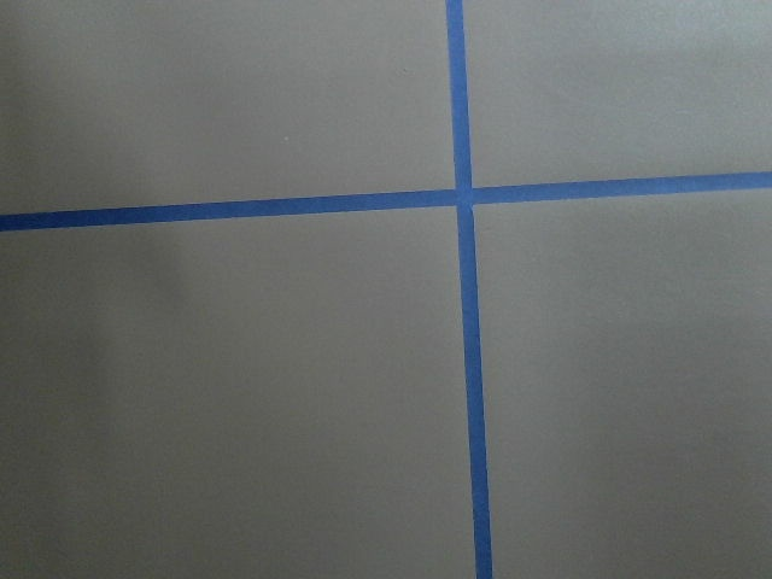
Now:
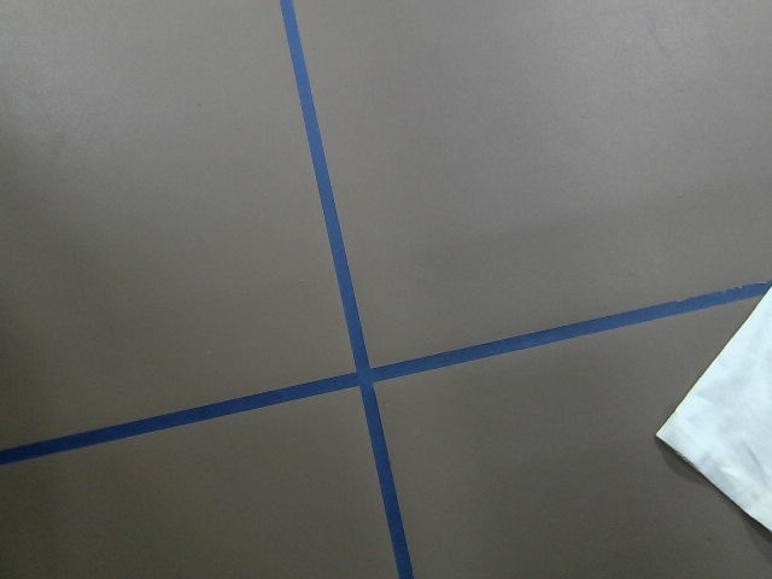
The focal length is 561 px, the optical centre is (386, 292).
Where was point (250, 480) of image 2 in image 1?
[318, 290]
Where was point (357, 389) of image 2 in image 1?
[454, 208]
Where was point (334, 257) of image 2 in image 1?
[451, 48]
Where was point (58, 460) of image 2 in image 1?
[105, 233]
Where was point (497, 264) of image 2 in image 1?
[646, 88]
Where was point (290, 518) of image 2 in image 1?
[357, 337]
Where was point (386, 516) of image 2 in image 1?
[464, 354]
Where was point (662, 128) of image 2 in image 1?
out of view
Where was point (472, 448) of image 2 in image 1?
[574, 296]
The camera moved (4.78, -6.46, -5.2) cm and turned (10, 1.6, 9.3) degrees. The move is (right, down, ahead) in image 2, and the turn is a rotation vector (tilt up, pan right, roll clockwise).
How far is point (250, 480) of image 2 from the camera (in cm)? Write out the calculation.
In image 1: (318, 290)
Lens distortion: small
With the camera's turn undone = (318, 290) rotated by (-10, -1.6, -9.3) degrees = (309, 401)
Shift in y = 401 - 480 = -79 px
Pixels from centre = 401 - 292 = 109 px
Depth = (focal length * move down - pixels from centre * move ahead) / shift = (561 * (-6.46) - 109 * (-5.2)) / (-79) = (-3624.06 - (-566.8)) / (-79) = -3057.26 / (-79) = 38.7 cm
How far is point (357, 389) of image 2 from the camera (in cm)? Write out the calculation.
In image 1: (454, 208)
Lens distortion: small
With the camera's turn undone = (454, 208) rotated by (-10, -1.6, -9.3) degrees = (431, 298)
Shift in y = 298 - 389 = -91 px
Pixels from centre = 298 - 292 = 6 px
Depth = (focal length * move down - pixels from centre * move ahead) / shift = (561 * (-6.46) - 6 * (-5.2)) / (-91) = (-3624.06 - (-31.2)) / (-91) = -3592.86 / (-91) = 39.5 cm
